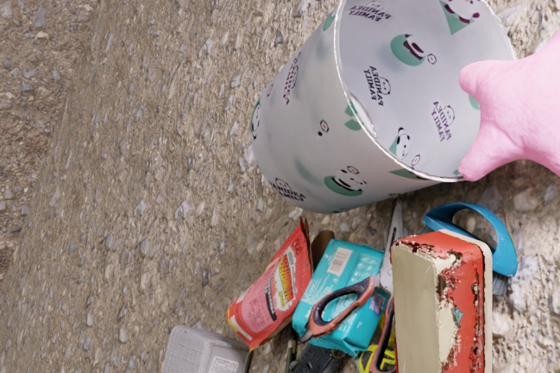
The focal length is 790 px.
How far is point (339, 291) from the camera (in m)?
0.912
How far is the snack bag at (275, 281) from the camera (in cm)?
106.3
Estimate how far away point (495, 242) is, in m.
0.788
